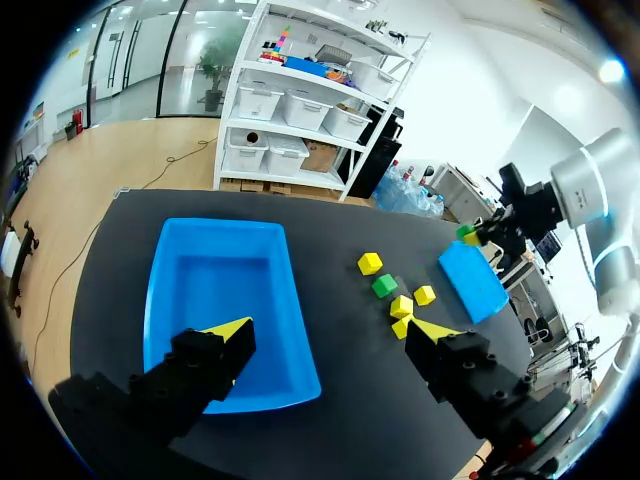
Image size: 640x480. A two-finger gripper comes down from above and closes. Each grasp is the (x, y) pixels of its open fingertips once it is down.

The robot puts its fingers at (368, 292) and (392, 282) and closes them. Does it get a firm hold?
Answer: Yes

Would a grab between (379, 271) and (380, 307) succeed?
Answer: No

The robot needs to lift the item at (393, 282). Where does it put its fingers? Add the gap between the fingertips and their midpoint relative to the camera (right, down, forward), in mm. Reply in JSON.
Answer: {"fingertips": [[371, 278], [388, 301]], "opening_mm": 56, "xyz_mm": [92, 84, 375]}

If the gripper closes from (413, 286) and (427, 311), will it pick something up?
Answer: Yes

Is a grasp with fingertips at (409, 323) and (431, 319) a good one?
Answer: No

